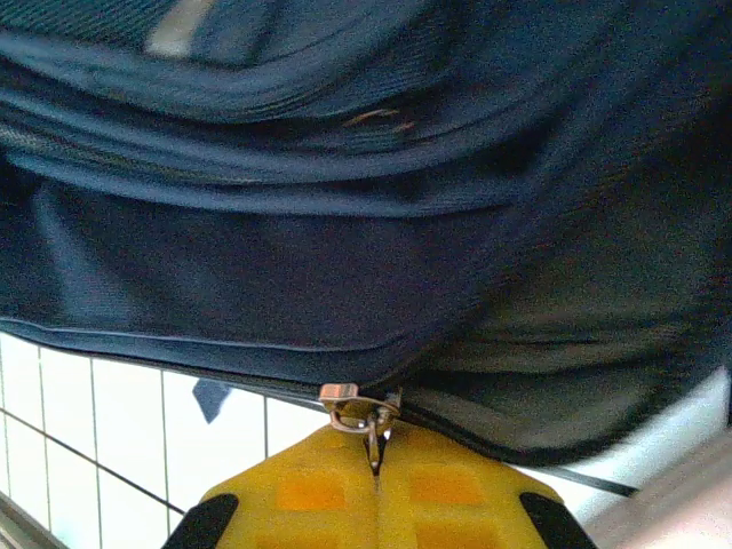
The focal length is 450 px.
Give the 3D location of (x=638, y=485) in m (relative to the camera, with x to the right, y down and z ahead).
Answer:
(0.091, 0.068, 0.148)

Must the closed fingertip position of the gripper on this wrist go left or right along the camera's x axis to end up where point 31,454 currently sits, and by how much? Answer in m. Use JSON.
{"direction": "left", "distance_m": 0.336}

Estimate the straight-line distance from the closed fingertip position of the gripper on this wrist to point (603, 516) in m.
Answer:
0.111

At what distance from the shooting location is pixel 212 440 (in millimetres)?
278

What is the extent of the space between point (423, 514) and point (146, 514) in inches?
13.76

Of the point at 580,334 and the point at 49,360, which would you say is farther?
the point at 49,360

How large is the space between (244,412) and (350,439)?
0.196 m

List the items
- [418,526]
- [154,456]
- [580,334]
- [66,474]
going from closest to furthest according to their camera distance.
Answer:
[418,526]
[580,334]
[154,456]
[66,474]

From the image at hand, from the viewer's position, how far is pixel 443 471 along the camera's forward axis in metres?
0.071

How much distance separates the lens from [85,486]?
0.384m

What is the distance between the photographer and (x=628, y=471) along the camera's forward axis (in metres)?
0.150

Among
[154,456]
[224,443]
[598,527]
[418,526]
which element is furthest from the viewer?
[154,456]

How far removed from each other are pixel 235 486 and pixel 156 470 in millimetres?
303

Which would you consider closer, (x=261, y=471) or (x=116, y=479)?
(x=261, y=471)

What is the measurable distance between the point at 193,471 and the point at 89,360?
0.144 metres

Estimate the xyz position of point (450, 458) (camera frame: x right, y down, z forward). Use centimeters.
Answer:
(1.4, 2.9, 7.3)

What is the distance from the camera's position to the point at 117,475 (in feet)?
1.159

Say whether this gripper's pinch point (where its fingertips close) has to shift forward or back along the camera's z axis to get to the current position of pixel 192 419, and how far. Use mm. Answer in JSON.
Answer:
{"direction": "forward", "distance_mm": 195}

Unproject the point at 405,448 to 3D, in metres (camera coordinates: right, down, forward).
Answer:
(0.007, 0.029, 0.077)

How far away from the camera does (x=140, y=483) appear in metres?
0.332

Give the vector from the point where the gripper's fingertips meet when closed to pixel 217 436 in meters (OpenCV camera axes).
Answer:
(-0.092, 0.062, 0.182)

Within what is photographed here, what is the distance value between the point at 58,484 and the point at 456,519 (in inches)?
19.29

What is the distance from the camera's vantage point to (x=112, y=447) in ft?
1.153

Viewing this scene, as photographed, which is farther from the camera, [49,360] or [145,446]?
[49,360]

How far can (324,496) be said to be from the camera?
0.070 metres

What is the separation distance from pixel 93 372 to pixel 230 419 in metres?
0.168

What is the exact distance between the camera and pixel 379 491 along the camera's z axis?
6.4 cm
